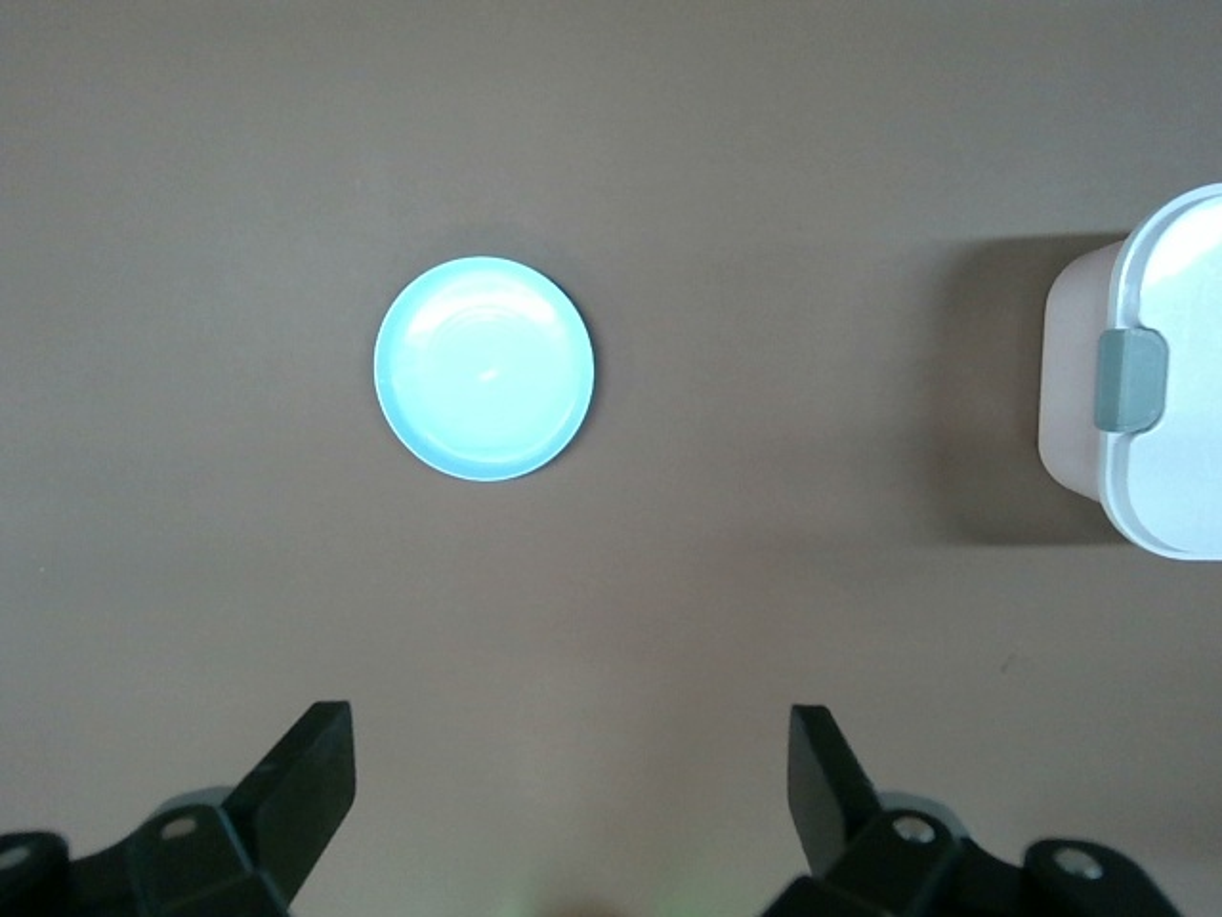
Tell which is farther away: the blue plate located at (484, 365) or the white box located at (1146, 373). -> the blue plate
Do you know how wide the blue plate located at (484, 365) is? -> 18.6 cm
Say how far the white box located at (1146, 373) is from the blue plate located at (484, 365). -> 47.6 cm
